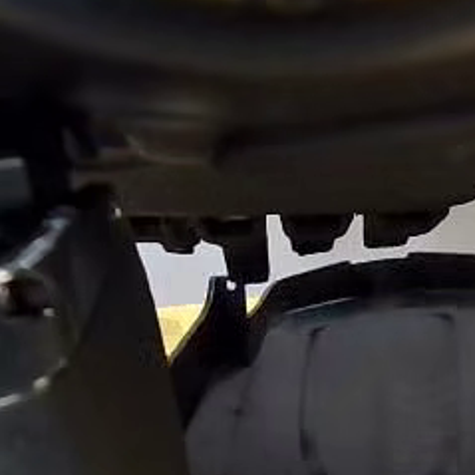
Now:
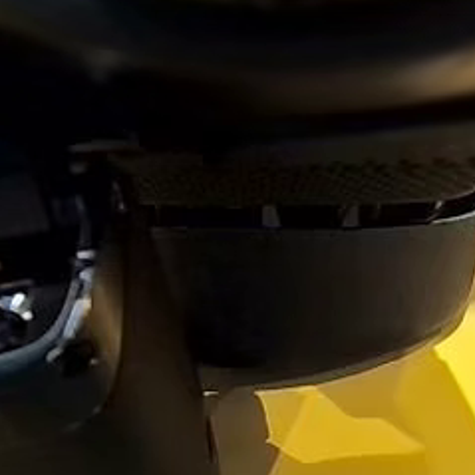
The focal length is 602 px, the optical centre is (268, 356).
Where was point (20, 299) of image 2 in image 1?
moved
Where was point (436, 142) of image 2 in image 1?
on the gripper
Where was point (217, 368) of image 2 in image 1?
moved
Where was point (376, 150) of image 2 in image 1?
on the gripper
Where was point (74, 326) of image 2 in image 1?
moved
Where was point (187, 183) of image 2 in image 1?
on the gripper
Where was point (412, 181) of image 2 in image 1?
on the gripper
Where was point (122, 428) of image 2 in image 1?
on the gripper
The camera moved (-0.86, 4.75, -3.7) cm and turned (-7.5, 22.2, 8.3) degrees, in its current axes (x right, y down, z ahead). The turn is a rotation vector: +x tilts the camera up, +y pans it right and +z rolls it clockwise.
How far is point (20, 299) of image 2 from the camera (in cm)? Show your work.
In image 1: it moved, so can't triangulate
Estimated depth ≈ 5.6 cm
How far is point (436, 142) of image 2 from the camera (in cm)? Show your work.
In image 1: it moves with the camera, so can't triangulate
Estimated depth ≈ 5.9 cm
